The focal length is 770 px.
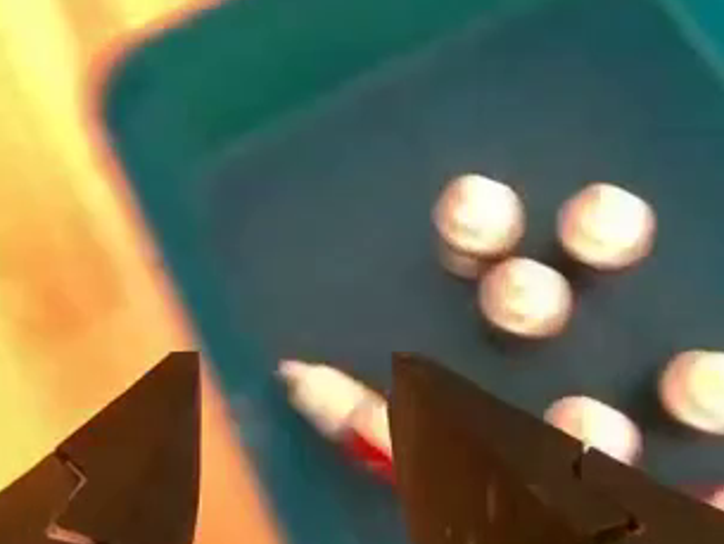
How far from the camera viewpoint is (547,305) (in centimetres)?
20.6

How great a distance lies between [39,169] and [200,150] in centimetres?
6.4

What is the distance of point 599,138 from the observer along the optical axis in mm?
253

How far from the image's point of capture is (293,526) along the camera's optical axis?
18.1cm

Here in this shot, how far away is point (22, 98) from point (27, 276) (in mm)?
70

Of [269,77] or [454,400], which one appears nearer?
[454,400]

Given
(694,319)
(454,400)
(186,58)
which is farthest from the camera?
(694,319)

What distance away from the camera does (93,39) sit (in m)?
0.276

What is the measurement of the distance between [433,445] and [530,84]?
19.1 centimetres

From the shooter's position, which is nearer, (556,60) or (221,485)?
(221,485)

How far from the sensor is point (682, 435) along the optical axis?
0.751ft

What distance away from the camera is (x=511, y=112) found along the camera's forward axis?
0.257m

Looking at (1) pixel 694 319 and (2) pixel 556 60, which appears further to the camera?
(2) pixel 556 60

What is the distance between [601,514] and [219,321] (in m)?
0.160

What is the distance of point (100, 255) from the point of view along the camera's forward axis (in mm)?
253

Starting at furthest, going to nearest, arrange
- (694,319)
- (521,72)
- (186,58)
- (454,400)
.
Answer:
(521,72) > (694,319) > (186,58) > (454,400)

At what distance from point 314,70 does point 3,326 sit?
134 mm

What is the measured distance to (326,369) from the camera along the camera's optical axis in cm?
23.1

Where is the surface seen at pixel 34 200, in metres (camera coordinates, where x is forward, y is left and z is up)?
(0.260, 0.116, 0.025)

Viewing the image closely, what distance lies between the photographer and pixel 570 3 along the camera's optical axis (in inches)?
10.46

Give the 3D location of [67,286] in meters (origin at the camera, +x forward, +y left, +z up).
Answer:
(0.250, 0.100, -0.005)

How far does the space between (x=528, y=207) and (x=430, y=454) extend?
0.167 m

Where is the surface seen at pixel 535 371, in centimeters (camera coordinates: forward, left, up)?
(23.5, -4.9, -2.9)
